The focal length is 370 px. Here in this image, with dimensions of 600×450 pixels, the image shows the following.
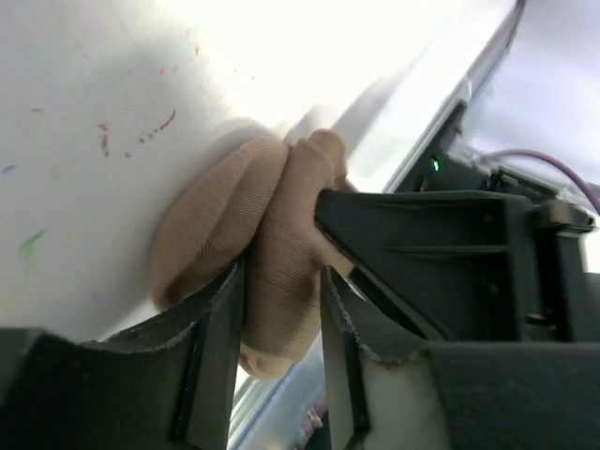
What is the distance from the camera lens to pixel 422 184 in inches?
15.18

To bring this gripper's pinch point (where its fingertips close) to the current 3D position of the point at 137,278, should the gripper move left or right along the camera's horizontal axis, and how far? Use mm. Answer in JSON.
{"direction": "left", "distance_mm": 49}

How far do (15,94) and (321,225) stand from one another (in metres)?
0.11

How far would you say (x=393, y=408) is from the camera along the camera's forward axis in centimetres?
5.0

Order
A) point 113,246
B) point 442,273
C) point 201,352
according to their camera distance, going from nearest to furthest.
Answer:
point 201,352, point 113,246, point 442,273

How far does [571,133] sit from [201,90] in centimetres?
67.6

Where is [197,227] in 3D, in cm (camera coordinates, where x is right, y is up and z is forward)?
(-3.3, 0.0, 12.1)

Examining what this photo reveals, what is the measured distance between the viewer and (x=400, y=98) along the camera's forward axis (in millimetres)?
258

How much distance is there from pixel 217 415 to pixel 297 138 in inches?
4.60

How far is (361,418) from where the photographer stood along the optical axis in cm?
6.3

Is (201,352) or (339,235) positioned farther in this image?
(339,235)

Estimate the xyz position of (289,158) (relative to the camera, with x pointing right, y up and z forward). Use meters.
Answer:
(-0.004, 0.028, 0.151)

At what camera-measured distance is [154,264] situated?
122mm

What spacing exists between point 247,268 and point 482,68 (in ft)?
1.46

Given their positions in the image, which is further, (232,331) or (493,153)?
(493,153)

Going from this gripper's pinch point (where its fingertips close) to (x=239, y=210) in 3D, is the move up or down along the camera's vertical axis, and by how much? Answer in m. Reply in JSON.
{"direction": "up", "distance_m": 0.024}

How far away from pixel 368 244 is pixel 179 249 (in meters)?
0.07

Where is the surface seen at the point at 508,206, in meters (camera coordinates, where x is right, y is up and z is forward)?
(0.083, 0.008, 0.144)

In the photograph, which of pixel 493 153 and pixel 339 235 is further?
pixel 493 153

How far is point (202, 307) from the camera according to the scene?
9.5 cm

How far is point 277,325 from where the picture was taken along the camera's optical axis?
5.73 inches

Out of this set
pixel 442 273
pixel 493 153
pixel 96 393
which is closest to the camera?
pixel 96 393

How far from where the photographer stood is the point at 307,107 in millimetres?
162

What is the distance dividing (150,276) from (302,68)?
97 millimetres

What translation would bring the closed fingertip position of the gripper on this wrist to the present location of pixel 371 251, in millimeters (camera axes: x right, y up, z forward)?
(36, 8, 0)

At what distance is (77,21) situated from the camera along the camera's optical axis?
0.240 ft

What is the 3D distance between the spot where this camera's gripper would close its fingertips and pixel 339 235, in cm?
2.7
